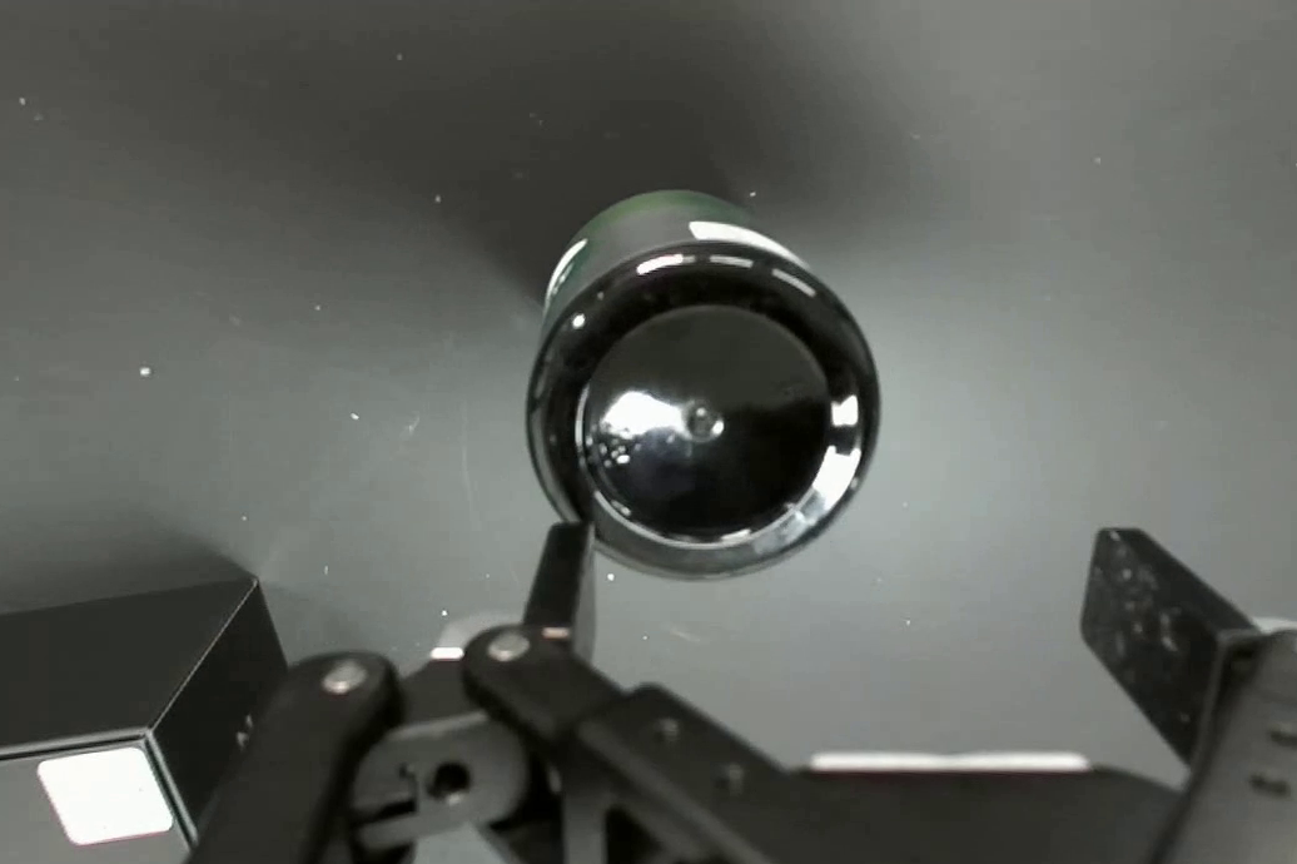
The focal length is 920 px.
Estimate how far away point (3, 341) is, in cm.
26.2
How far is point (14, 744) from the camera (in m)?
0.226
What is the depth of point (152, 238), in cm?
25.4
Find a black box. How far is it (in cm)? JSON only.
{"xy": [60, 715], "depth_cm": 23.5}
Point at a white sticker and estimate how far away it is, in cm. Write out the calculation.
Pixel: (99, 784)
Opposite edges: (51, 805), (159, 787)
Size in pixels = √((159 - 51)² + (805 - 787)²) = 109 px
True size ≈ 2.7 cm
Depth = focal length × true size / size in pixels = 920 × 2.7 / 109 = 22.8 cm
